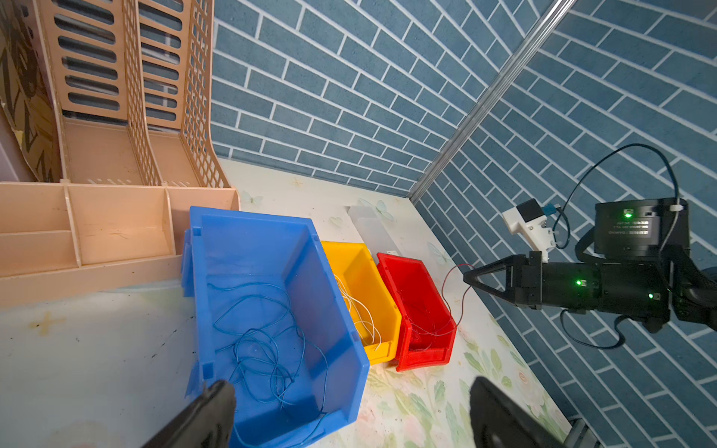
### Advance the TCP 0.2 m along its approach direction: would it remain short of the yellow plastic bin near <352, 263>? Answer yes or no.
yes

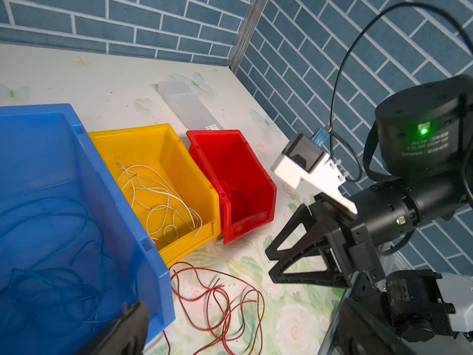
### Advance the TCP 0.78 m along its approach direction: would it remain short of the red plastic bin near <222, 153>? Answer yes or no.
no

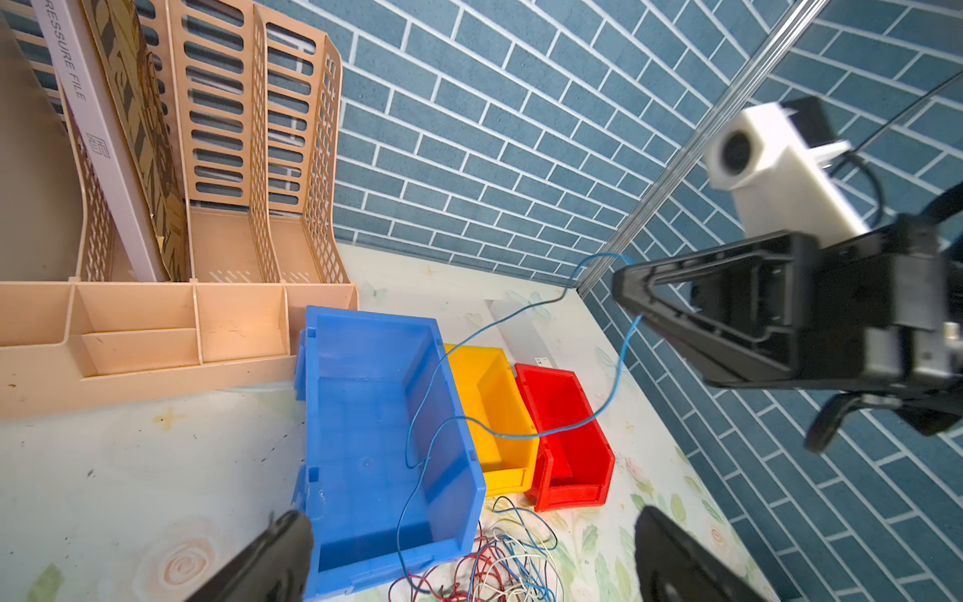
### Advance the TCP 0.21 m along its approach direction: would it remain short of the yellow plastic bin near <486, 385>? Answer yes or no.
yes

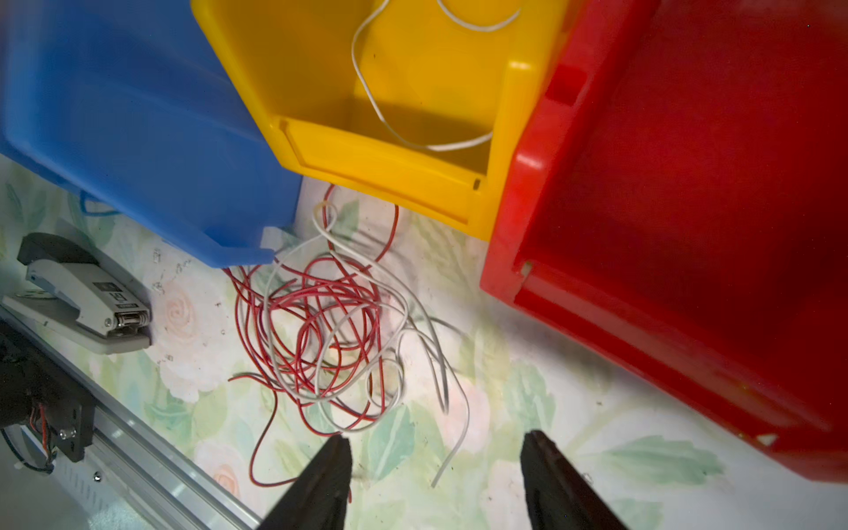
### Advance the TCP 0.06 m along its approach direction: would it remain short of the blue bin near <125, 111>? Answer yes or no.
no

